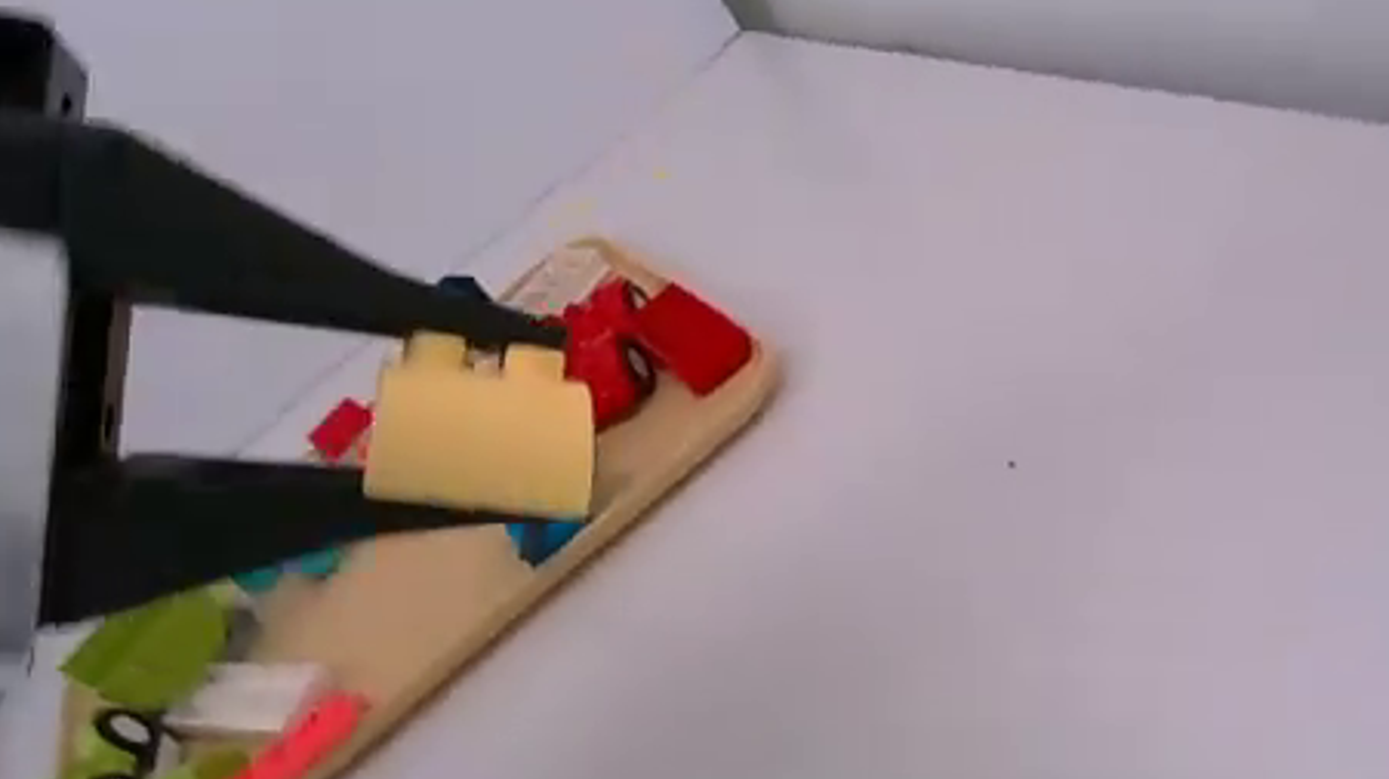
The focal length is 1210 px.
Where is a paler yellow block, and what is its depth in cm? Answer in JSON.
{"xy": [463, 438], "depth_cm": 17.5}
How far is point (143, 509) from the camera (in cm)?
16.4
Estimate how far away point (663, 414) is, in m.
0.528
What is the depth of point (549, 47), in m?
0.781
